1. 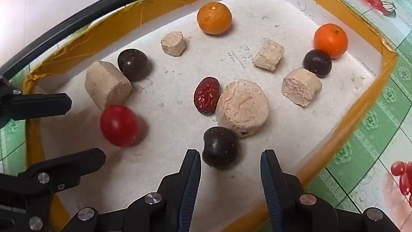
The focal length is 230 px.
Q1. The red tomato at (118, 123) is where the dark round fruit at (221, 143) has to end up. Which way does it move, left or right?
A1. Left.

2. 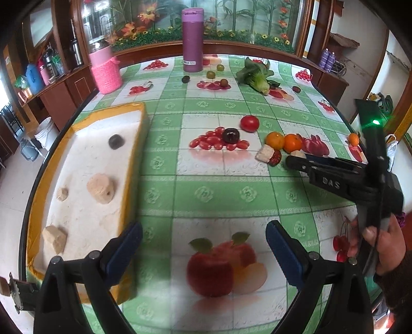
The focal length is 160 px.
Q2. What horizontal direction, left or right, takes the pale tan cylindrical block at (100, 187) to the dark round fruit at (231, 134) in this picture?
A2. Right.

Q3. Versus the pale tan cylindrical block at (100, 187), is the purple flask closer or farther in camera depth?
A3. Farther.

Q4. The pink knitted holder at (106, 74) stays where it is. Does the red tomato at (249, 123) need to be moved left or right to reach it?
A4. Left.

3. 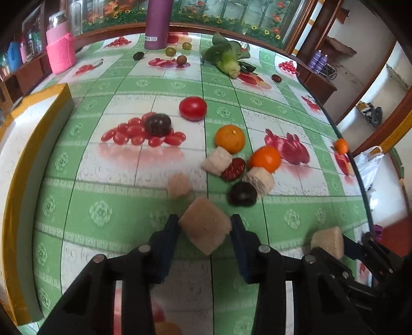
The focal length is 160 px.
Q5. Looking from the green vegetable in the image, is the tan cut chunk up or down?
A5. Down.

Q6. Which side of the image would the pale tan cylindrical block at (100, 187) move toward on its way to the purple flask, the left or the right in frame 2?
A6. Right.

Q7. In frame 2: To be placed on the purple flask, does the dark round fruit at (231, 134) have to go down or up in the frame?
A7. Up.

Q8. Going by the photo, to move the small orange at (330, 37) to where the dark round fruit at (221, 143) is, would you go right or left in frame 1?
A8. Left.

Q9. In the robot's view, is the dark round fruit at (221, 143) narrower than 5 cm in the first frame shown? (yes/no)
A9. Yes.

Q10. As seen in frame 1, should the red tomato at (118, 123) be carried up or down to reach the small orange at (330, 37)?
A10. Up.

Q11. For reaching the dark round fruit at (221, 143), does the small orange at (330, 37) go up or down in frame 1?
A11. Down.

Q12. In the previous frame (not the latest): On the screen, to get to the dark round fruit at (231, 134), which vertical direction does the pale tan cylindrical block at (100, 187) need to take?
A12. Up.

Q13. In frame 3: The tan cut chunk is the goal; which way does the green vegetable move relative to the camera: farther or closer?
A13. Closer.

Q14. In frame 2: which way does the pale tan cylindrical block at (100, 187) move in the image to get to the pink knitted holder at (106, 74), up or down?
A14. Up.

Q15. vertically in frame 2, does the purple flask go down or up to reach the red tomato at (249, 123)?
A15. Down.

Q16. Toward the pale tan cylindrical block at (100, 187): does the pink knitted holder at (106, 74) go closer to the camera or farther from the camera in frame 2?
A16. Closer.

